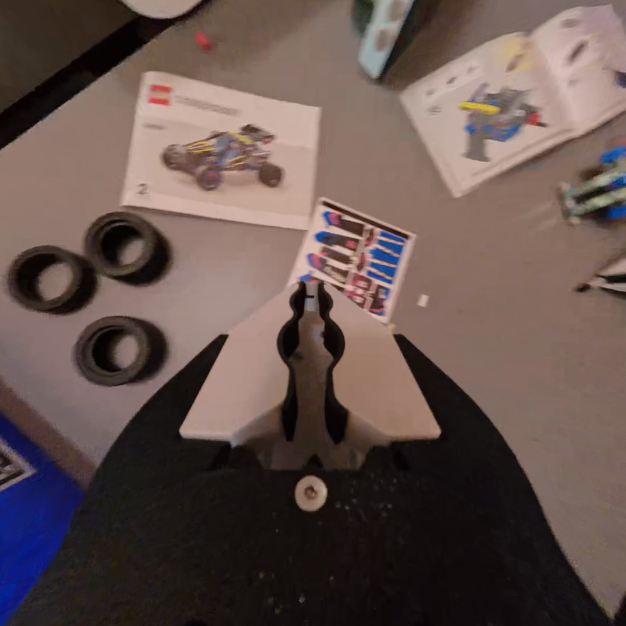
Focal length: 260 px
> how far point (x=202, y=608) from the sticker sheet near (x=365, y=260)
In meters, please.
0.201 m
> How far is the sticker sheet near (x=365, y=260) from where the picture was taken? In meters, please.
0.211 m
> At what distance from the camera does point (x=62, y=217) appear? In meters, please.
0.182 m
